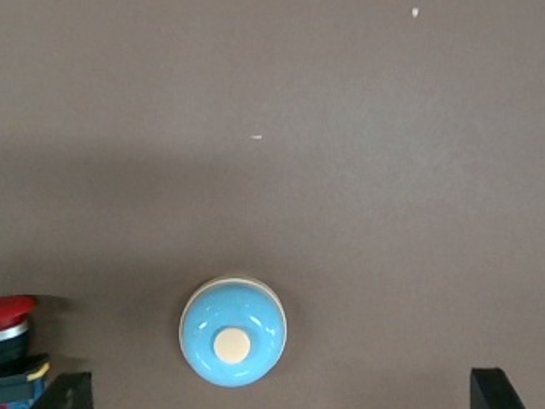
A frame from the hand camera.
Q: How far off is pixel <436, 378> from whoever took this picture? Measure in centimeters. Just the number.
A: 41
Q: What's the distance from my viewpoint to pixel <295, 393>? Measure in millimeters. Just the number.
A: 408
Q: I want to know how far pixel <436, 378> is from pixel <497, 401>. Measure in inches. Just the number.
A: 12
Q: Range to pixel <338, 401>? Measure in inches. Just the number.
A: 16
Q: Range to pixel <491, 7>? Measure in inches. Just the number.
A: 16
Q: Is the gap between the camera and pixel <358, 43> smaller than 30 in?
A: yes
